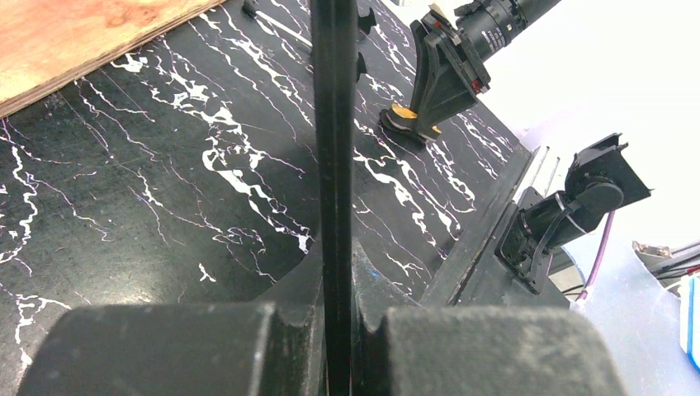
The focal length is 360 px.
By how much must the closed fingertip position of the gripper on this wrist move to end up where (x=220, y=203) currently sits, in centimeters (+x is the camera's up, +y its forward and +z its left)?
(1.6, 12.3, 9.1)

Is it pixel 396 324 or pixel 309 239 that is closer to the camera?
pixel 396 324

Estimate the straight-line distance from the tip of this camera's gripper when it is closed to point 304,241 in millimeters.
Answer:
147

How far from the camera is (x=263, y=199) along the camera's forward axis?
0.966ft

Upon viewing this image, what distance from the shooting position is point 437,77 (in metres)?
0.40

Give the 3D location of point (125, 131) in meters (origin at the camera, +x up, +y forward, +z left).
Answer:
(0.052, 0.263, 0.163)

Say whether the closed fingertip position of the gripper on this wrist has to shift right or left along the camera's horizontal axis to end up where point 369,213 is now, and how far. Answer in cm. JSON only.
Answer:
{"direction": "right", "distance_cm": 2.7}

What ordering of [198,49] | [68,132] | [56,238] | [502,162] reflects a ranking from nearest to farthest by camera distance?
[56,238] < [68,132] < [198,49] < [502,162]

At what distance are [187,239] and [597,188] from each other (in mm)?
408

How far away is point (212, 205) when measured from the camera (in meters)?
0.27

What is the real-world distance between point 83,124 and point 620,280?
709mm

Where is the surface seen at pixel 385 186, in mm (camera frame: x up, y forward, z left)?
(17, 385, -46)

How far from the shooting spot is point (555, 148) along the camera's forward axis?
27.12 inches

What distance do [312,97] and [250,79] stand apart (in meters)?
0.07

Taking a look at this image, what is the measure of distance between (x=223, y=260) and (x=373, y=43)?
446 millimetres

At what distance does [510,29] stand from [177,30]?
0.34 metres

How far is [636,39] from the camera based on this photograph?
1.795ft

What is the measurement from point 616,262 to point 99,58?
29.08 inches

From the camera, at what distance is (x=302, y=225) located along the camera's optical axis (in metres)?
0.30

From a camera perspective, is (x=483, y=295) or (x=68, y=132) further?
(x=483, y=295)

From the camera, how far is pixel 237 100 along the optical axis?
340mm

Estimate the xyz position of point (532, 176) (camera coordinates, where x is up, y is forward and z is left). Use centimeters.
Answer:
(4.3, 60.0, -32.0)

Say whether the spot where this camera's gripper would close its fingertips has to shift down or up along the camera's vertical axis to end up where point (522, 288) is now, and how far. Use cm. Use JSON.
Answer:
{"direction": "down", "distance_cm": 8.3}

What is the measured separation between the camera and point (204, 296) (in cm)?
23.0

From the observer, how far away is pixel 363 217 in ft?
1.12

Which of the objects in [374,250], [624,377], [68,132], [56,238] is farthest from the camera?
[624,377]

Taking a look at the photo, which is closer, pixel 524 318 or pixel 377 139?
pixel 524 318
